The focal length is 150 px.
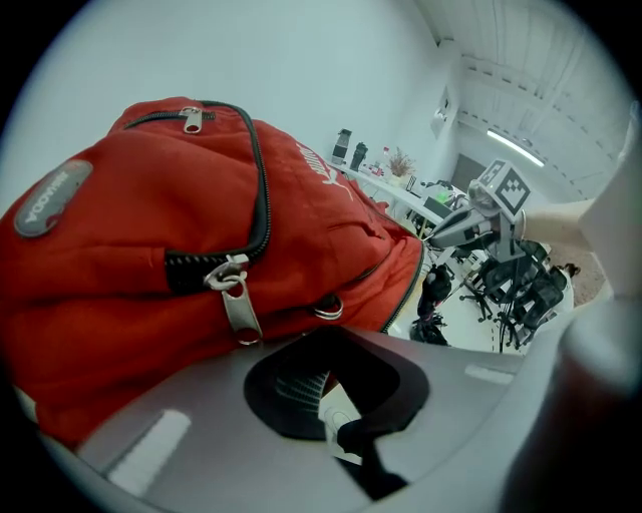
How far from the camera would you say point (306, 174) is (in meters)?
0.121

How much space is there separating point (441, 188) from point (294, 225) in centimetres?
207.7

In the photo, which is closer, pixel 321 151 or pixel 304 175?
pixel 304 175

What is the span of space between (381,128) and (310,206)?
1637 millimetres

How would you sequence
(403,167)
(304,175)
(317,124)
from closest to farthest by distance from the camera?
(304,175) → (317,124) → (403,167)

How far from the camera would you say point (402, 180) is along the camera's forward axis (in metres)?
1.046

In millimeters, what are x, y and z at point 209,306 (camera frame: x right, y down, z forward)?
(-62, 28, 69)

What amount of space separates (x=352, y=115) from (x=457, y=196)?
1511mm

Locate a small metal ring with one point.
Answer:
(328,309)

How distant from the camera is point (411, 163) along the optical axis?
0.958 metres

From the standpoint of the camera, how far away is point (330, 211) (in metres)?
0.112

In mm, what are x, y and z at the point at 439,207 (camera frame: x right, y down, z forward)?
(662, -270, 720)

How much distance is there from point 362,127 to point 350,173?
58.9 cm

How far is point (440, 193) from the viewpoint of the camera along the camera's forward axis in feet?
4.689

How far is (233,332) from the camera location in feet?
0.245

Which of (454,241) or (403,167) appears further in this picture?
(403,167)

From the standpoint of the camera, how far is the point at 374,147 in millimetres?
1244

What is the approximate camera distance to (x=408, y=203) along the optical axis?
0.677 m
